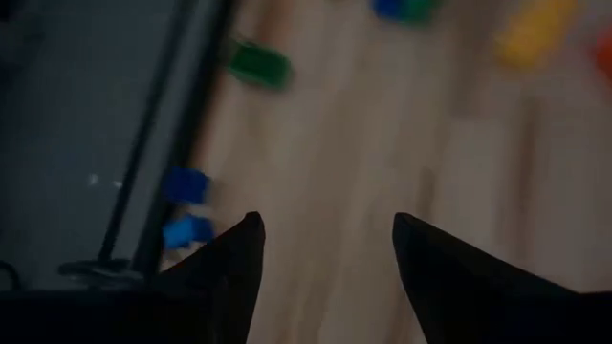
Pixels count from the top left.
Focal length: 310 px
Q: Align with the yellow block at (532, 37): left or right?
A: right
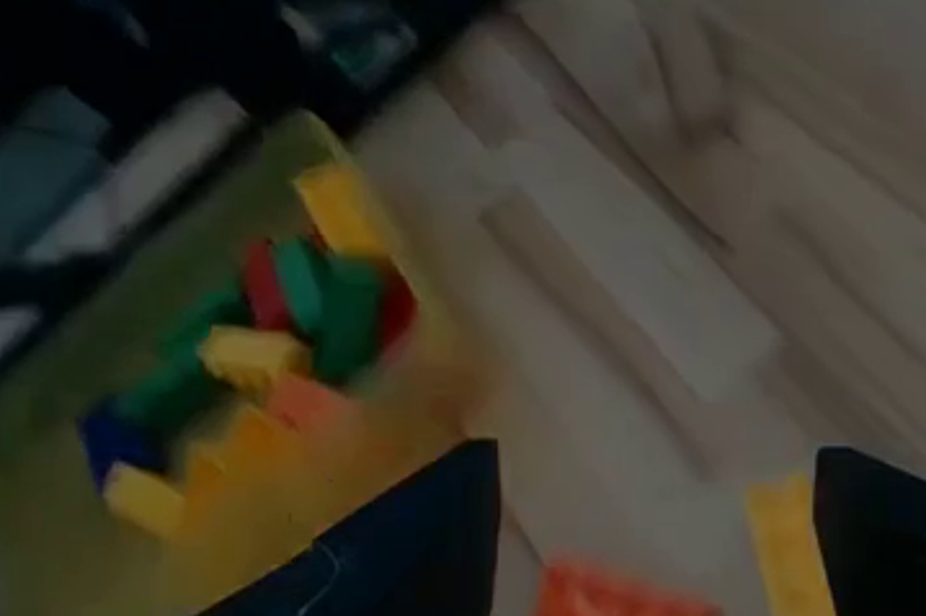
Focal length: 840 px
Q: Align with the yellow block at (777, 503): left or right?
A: right
